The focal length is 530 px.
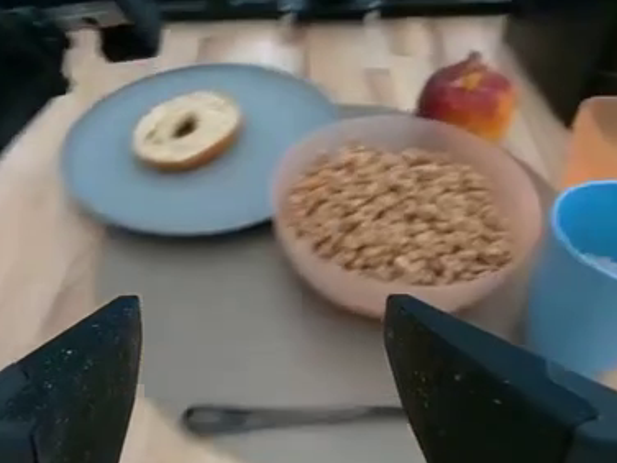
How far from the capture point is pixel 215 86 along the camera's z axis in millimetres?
565

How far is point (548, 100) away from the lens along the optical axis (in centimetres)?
56.6

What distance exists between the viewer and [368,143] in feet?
1.41

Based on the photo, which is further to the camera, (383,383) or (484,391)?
(383,383)

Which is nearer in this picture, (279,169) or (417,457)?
(417,457)

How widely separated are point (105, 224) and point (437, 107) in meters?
0.29

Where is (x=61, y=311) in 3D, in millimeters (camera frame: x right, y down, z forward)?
(-181, 59, 368)

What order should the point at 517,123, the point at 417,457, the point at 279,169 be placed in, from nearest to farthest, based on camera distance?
1. the point at 417,457
2. the point at 279,169
3. the point at 517,123

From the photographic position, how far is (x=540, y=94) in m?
0.58

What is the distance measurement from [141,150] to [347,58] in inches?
11.22

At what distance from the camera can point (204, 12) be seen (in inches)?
27.48

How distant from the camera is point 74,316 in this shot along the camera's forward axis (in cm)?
36.7

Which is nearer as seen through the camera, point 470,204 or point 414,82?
point 470,204

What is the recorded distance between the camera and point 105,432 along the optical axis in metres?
0.08

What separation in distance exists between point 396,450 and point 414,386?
0.24m

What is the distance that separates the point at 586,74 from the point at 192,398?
436mm

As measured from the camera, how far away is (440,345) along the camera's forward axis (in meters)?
0.09

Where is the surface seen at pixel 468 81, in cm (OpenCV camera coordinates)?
(12.3, -11.8, 44.1)

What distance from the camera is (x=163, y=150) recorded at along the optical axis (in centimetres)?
47.0

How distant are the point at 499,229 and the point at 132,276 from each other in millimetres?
265

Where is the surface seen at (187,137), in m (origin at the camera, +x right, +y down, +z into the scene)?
(-0.113, -0.088, 0.483)

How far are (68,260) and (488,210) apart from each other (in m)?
0.32

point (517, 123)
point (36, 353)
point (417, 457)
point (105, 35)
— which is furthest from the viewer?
point (517, 123)
